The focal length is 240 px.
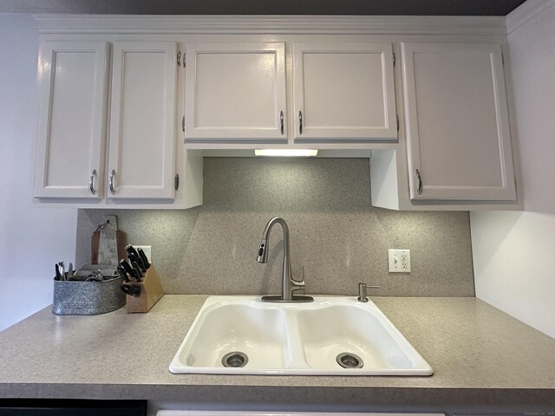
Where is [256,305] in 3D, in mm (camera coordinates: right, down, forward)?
(-106, 485, 1190)

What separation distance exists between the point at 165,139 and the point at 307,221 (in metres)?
0.82

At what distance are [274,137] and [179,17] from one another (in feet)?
2.33

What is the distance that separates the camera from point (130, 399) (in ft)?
2.17

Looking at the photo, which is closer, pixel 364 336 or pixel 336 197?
pixel 364 336

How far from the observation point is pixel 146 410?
2.21ft

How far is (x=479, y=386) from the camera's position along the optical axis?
642mm

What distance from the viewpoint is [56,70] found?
3.59 ft

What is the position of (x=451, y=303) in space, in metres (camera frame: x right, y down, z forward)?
(0.89, 0.49, 1.22)

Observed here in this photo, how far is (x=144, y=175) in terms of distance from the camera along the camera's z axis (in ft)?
3.51

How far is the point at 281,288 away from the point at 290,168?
67 cm

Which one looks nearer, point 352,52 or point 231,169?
point 352,52

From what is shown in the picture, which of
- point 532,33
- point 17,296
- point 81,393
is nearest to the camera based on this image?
point 81,393

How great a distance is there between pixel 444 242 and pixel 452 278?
20 centimetres

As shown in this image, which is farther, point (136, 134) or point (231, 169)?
point (231, 169)

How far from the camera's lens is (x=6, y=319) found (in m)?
1.33

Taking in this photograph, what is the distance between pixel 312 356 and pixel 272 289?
14.8 inches

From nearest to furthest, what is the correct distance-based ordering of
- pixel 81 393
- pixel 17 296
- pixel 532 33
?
1. pixel 81 393
2. pixel 532 33
3. pixel 17 296

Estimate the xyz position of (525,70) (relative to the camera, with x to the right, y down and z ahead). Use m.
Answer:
(1.07, -0.59, 1.03)

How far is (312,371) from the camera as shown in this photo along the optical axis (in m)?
0.70

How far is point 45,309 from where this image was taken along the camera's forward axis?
3.74 feet

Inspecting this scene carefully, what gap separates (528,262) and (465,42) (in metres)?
1.02

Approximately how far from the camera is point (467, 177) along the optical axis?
1053 mm
